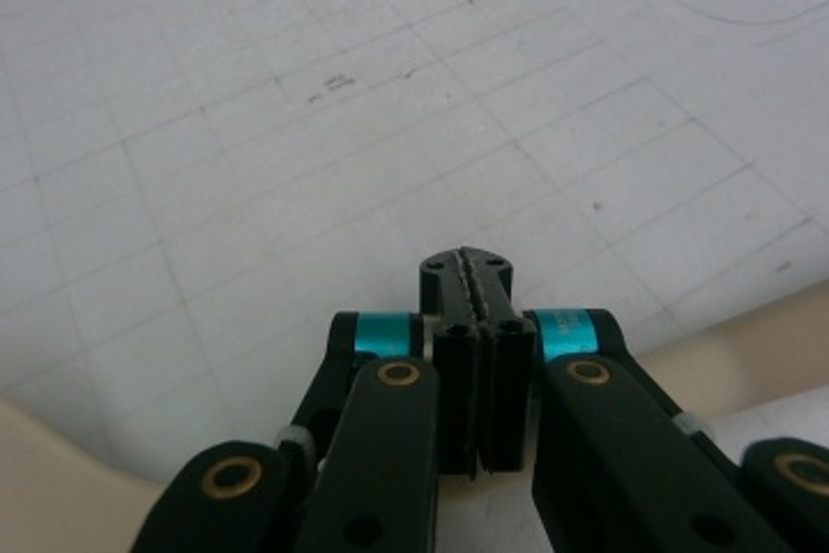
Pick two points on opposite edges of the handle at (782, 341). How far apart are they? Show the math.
Real span ≈ 1.6 cm
Edges: (768, 306), (802, 390)
Span in pixels = sqrt((802 - 768)^2 + (390 - 306)^2) = 91 px
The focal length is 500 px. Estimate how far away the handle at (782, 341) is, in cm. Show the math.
Distance from the camera = focal length * real span / span in pixels = 500 * 1.6 / 91 = 8.8 cm
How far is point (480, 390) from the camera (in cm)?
7.4
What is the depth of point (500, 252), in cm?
12.1
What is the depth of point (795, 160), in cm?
13.1
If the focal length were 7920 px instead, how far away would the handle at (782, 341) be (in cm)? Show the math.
Distance from the camera = focal length * real span / span in pixels = 7920 * 1.6 / 91 = 139.3 cm
